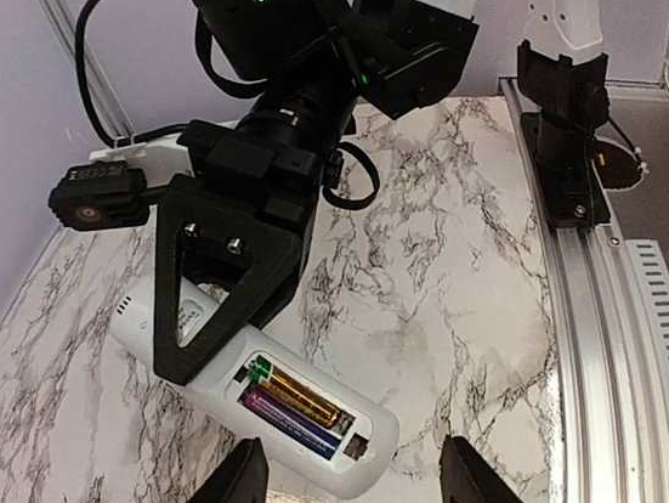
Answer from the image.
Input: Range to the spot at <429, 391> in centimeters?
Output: About 29.7 centimetres
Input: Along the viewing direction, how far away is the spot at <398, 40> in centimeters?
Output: About 20.7 centimetres
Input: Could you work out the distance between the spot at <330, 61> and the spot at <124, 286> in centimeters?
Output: About 37.9 centimetres
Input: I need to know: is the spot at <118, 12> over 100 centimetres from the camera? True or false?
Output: False
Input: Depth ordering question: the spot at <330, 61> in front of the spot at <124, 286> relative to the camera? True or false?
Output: True
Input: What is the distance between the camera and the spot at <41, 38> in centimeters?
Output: About 54.5 centimetres
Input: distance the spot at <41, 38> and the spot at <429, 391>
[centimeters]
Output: About 81.9 centimetres
